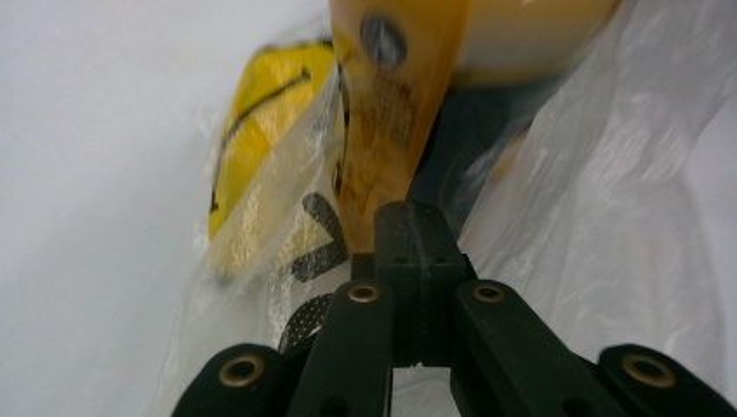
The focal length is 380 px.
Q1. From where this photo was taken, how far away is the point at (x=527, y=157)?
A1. 215 mm

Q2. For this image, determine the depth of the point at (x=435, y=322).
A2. 78 mm

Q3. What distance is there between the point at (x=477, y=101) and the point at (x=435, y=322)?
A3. 46 mm

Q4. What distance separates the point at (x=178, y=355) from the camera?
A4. 145 mm

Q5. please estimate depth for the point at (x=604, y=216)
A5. 199 mm

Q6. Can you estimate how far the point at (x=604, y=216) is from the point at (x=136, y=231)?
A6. 232 mm

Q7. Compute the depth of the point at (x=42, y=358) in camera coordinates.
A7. 141 mm

